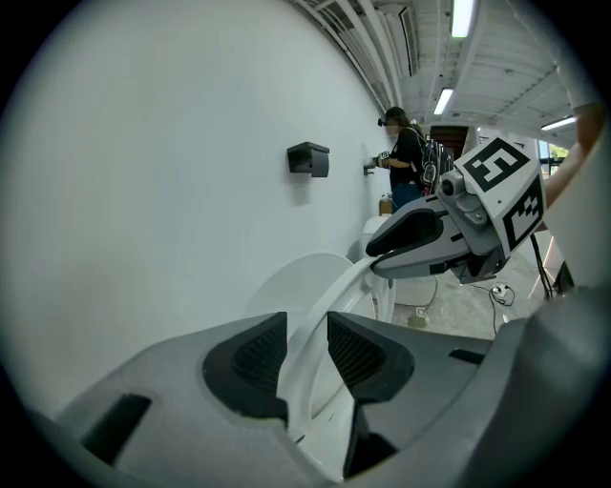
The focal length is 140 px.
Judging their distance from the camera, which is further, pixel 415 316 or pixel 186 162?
pixel 415 316

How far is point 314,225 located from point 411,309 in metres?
1.055

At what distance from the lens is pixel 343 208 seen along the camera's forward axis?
101.0 centimetres

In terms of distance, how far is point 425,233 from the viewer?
15.3cm

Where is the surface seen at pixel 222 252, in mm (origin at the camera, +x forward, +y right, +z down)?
(391, -241, 25)

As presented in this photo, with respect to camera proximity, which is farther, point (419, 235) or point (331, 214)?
point (331, 214)

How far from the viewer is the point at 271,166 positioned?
0.481 meters

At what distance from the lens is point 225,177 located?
36.3cm

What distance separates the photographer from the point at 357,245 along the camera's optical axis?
1381 mm

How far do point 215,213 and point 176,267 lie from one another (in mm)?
177

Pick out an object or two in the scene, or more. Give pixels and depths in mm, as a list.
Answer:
- black box (308,159): 497 mm

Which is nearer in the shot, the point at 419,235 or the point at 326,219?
the point at 419,235

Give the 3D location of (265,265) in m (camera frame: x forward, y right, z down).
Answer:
(0.525, -0.146, 0.082)

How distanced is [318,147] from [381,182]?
2111mm

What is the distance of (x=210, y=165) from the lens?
32.1 cm

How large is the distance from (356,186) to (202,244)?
1243 millimetres

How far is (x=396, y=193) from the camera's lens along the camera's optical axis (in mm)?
1194

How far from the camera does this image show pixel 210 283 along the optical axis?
36.7 centimetres
